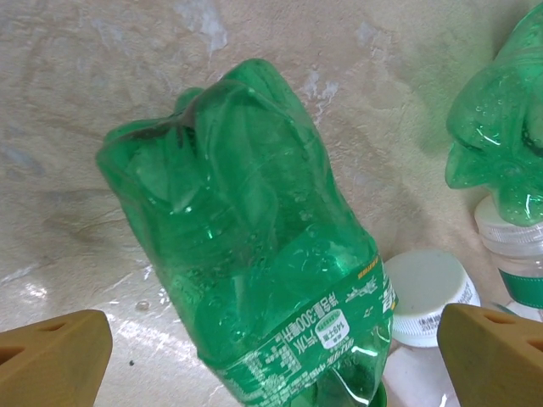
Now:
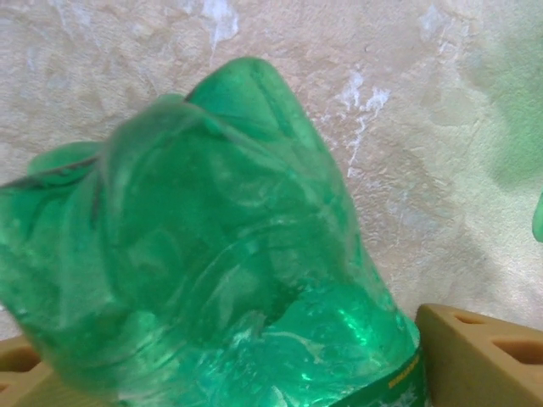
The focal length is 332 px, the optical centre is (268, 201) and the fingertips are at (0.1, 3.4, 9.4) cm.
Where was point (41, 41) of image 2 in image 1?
[87, 53]
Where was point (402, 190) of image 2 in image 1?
[353, 158]
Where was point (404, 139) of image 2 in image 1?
[351, 119]
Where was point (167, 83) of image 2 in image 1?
[178, 81]
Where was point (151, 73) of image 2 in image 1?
[166, 74]
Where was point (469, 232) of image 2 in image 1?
[406, 190]
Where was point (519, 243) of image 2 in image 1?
[444, 198]
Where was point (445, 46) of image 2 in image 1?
[375, 51]
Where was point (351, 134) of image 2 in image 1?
[313, 116]
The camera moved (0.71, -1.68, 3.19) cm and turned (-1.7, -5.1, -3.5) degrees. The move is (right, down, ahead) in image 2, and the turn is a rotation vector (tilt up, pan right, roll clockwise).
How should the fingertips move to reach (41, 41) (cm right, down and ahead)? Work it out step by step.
In image 1: (87, 53)
Lens distortion: small
Without the rotation = (87, 53) rotated by (1.7, 5.1, 3.5) degrees = (131, 38)
Disparity in x = 131 - 41 = 90 px
Pixels from centre = 131 - 268 = -137 px
Depth = (focal length × move right - pixels from centre × move ahead) / disparity = (332 × 0.71 - (-137) × 3.19) / 90 = (235.72 - (-437.03)) / 90 = 672.75 / 90 = 7.5 cm
Right of the camera = (x - centre x) × depth / focal length = (41 - 268) × 7.5 / 332 = -5.1 cm
Down from the camera = (y - centre y) × depth / focal length = (41 - 201) × 7.5 / 332 = -3.6 cm
From the fingertips = (right, down, depth) - fingertips = (-5.1, -3.6, 7.5) - (0.1, 3.4, 9.4) = (-5.2, -7.0, -1.9) cm
Would closing now pinch that exact spot? no
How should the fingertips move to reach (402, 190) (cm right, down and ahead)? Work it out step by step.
In image 1: (353, 158)
Lens distortion: small
Without the rotation = (353, 158) rotated by (1.7, 5.1, 3.5) degrees = (389, 153)
Disparity in y = 153 - 190 = -37 px
Pixels from centre = 153 - 201 = -48 px
Depth = (focal length × move down - pixels from centre × move ahead) / disparity = (332 × (-1.68) - (-48) × 3.19) / (-37) = (-557.76 - (-153.12)) / (-37) = -404.64 / (-37) = 10.9 cm
Right of the camera = (x - centre x) × depth / focal length = (402 - 268) × 10.9 / 332 = 4.4 cm
Down from the camera = (y - centre y) × depth / focal length = (190 - 201) × 10.9 / 332 = -0.4 cm
From the fingertips = (right, down, depth) - fingertips = (4.4, -0.4, 10.9) - (0.1, 3.4, 9.4) = (4.3, -3.8, 1.5) cm
Would closing now pinch that exact spot? no
